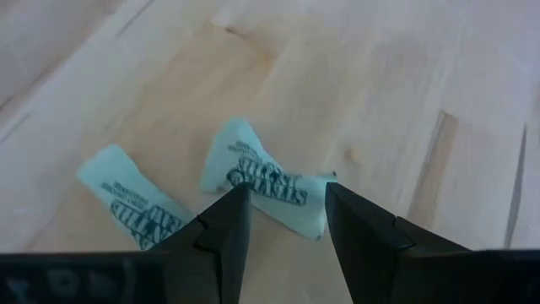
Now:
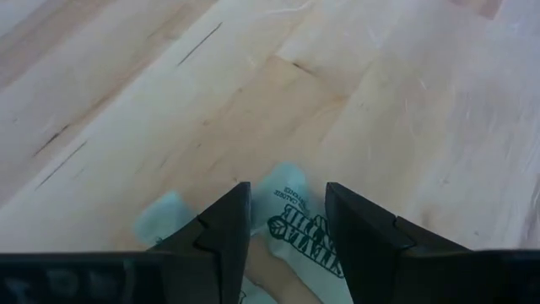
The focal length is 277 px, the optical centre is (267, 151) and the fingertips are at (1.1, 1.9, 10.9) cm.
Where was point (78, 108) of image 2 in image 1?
[21, 82]
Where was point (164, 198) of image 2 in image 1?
[109, 152]
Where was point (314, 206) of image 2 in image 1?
[264, 155]
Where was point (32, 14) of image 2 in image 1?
out of view
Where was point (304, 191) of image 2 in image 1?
[253, 143]
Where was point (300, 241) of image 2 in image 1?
[259, 185]
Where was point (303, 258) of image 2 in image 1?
[266, 199]
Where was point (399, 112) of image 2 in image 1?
[323, 66]
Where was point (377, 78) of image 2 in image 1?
[303, 38]
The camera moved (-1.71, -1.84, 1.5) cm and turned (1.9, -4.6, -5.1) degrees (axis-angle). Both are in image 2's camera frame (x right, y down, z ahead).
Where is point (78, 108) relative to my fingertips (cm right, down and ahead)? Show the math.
Match in image 1: (21, 82)
Lens distortion: small
With the camera's turn undone = (21, 82) rotated by (-1.9, 4.6, 5.1) degrees = (66, 77)
Disparity in y = 77 − 108 = -31 px
Pixels from centre = 77 − 151 = -74 px
Depth = (focal length × move down − pixels from centre × move ahead) ÷ disparity = (277 × (-1.84) − (-74) × 1.5) ÷ (-31) = (-509.68 − (-111)) ÷ (-31) = -398.68 ÷ (-31) = 12.9 cm
Right of the camera = (x − centre x) × depth ÷ focal length = (78 − 267) × 12.9 ÷ 277 = -8.8 cm
Down from the camera = (y − centre y) × depth ÷ focal length = (108 − 151) × 12.9 ÷ 277 = -2.0 cm
From the fingertips = (right, down, depth) − fingertips = (-8.8, -2.0, 12.9) − (1.1, 1.9, 10.9) = (-9.9, -3.9, 2.0) cm
Between the fingers? no
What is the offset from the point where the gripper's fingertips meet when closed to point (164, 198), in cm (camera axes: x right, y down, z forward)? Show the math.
Match in image 1: (109, 152)
Lens distortion: small
With the camera's turn undone = (109, 152) rotated by (-1.9, 4.6, 5.1) degrees = (137, 148)
Disparity in y = 148 − 198 = -50 px
Pixels from centre = 148 − 151 = -3 px
Depth = (focal length × move down − pixels from centre × move ahead) ÷ disparity = (277 × (-1.84) − (-3) × 1.5) ÷ (-50) = (-509.68 − (-4.5)) ÷ (-50) = -505.18 ÷ (-50) = 10.1 cm
Right of the camera = (x − centre x) × depth ÷ focal length = (164 − 267) × 10.1 ÷ 277 = -3.8 cm
Down from the camera = (y − centre y) × depth ÷ focal length = (198 − 151) × 10.1 ÷ 277 = 1.7 cm
From the fingertips = (right, down, depth) − fingertips = (-3.8, 1.7, 10.1) − (1.1, 1.9, 10.9) = (-4.9, -0.2, -0.8) cm
Between the fingers? maybe
